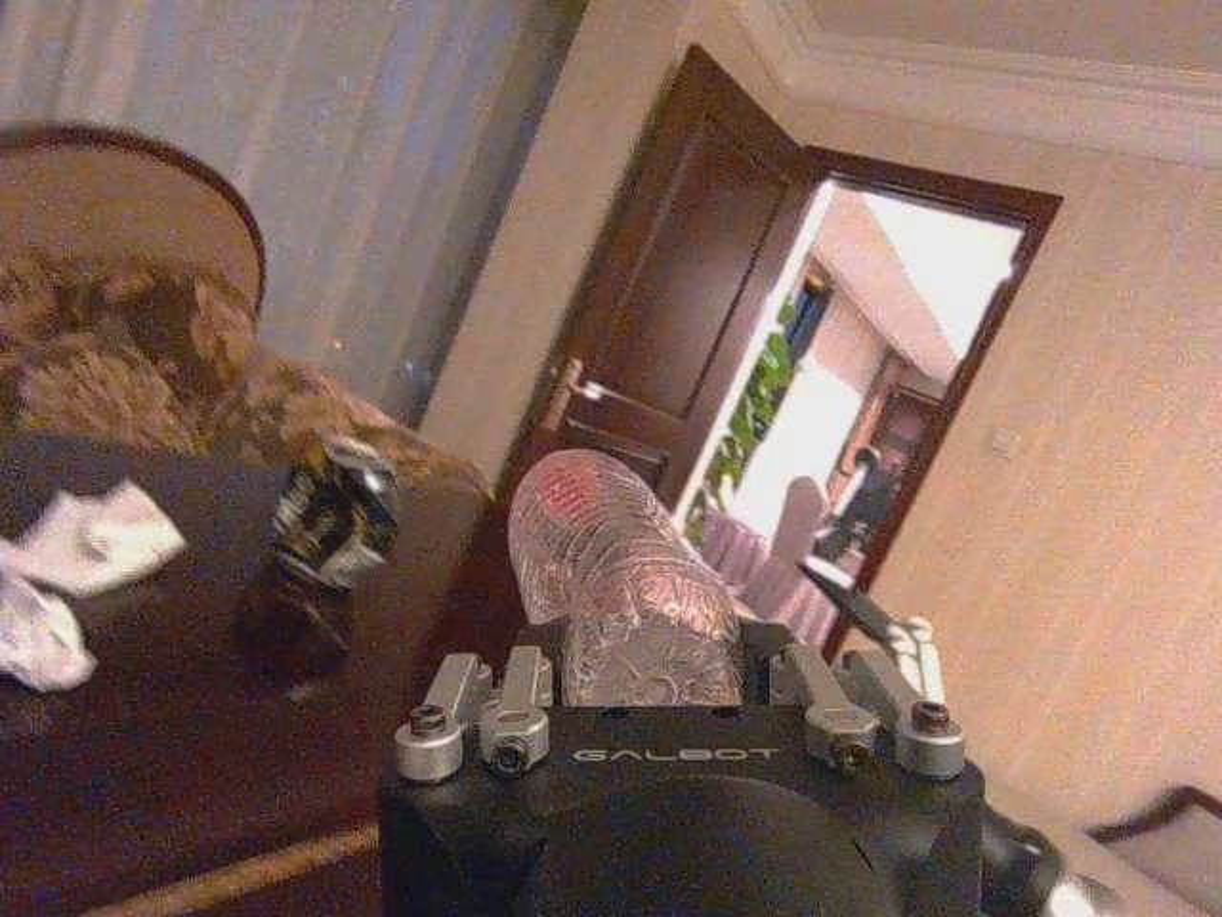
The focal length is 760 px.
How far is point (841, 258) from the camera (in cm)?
302.1
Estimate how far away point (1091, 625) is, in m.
2.19
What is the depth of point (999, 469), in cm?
237.8
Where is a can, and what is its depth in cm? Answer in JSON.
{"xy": [333, 526], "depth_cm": 56.0}
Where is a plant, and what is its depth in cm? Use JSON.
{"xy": [770, 381], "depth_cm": 342.5}
